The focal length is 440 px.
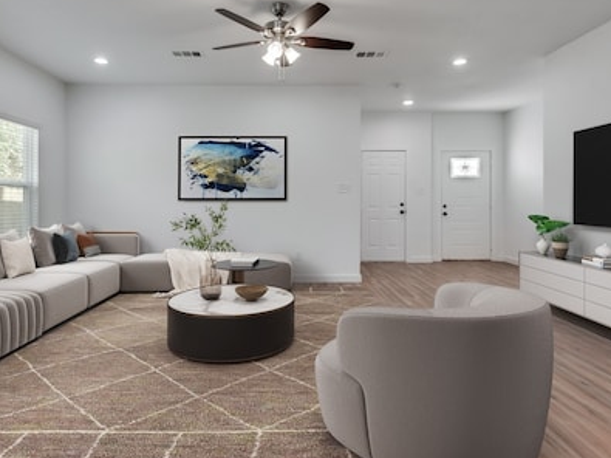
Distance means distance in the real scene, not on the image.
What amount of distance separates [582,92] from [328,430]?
4193mm

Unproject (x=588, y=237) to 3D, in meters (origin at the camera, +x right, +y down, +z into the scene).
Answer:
(2.78, 0.07, 4.47)

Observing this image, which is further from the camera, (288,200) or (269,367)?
(288,200)

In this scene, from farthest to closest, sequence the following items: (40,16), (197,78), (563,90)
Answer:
(197,78) → (563,90) → (40,16)

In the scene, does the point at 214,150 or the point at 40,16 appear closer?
the point at 40,16

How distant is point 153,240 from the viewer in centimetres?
611

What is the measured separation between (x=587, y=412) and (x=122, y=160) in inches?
227

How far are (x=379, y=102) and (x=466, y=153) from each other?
7.42 ft

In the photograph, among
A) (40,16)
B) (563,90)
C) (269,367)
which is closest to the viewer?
(269,367)

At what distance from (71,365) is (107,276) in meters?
1.95

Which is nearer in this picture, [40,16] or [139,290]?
[40,16]

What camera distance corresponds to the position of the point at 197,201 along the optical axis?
607 centimetres

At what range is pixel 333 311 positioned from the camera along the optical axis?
4583mm

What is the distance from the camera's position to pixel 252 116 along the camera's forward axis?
19.9 feet

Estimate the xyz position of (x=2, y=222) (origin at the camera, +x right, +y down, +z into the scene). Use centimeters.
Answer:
(-342, -8, 475)

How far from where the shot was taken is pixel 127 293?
5254mm

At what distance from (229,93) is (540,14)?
12.5ft

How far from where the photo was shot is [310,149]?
20.1 ft

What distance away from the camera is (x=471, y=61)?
17.0ft

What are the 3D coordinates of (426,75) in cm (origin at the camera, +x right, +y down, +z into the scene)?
(157, -203, 573)

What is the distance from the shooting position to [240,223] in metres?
6.12

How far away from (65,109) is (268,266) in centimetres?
401

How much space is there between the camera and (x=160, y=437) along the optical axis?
6.99ft
